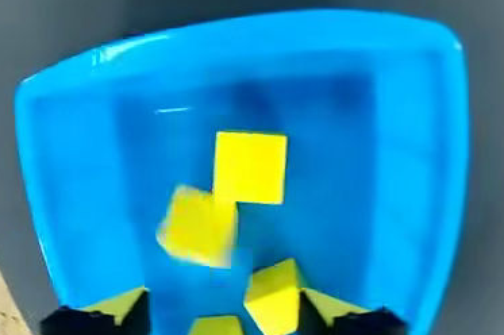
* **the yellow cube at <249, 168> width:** 3.0 cm
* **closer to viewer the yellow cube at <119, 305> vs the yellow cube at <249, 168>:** the yellow cube at <119, 305>
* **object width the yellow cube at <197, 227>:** 3.3 cm
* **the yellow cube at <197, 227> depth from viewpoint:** 12.8 cm
